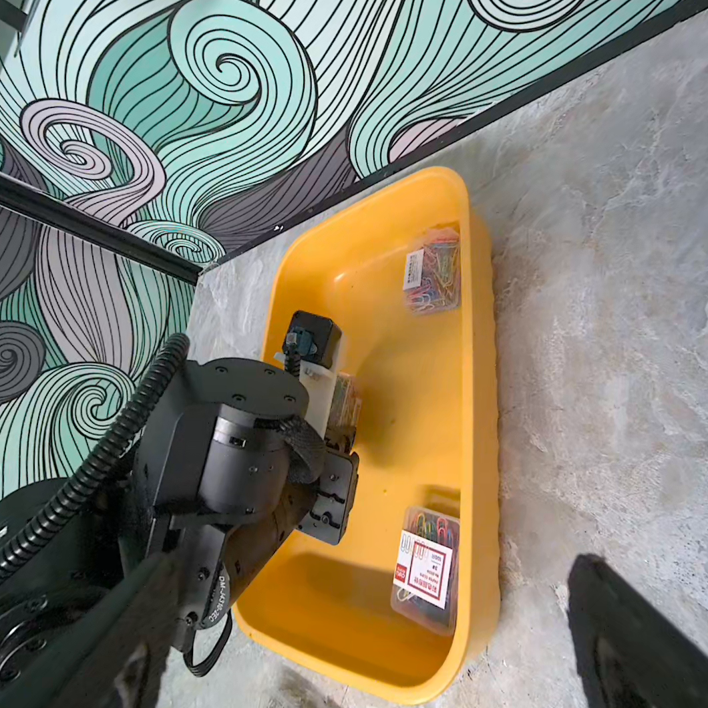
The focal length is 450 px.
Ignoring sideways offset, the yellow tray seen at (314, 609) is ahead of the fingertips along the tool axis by 18.1 centimetres.
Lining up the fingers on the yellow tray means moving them 4.4 centimetres to the left and 28.7 centimetres down.
